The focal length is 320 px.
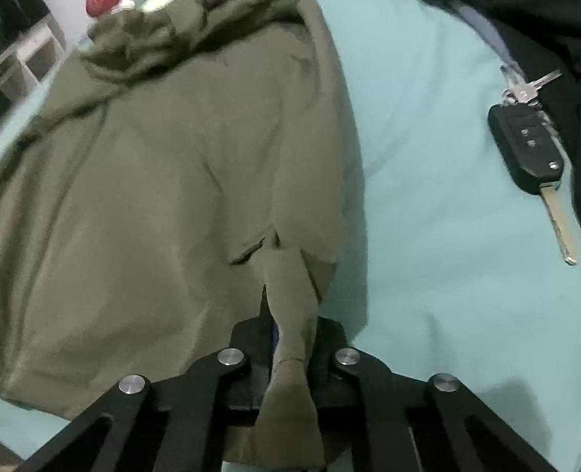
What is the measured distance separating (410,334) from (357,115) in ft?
0.494

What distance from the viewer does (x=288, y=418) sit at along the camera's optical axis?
2.56 inches

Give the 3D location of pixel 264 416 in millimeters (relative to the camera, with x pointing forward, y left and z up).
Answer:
(66, 6, -43)

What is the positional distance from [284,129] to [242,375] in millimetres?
164

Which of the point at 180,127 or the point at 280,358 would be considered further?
the point at 180,127

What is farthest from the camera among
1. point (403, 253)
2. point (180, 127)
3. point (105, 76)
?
point (105, 76)

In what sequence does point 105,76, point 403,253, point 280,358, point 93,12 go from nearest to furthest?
point 280,358, point 403,253, point 105,76, point 93,12

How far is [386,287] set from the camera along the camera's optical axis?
146mm

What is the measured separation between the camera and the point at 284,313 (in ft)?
0.317

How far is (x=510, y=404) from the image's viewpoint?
0.327ft

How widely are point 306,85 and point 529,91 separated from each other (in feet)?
0.555

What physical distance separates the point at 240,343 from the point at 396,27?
318 mm

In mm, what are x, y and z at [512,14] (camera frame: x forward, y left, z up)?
(166, -190, 181)

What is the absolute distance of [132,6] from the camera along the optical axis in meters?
0.914

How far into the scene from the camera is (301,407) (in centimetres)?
6.6

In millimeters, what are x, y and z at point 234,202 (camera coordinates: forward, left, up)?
(186, 33, 20)

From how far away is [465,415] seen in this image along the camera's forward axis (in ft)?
0.182

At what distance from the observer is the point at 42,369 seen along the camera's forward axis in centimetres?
15.1

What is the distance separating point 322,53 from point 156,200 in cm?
16.9

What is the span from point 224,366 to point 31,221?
31.5 centimetres

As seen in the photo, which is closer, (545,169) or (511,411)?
(511,411)

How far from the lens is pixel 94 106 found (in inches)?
13.23

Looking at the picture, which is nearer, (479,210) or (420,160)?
(479,210)
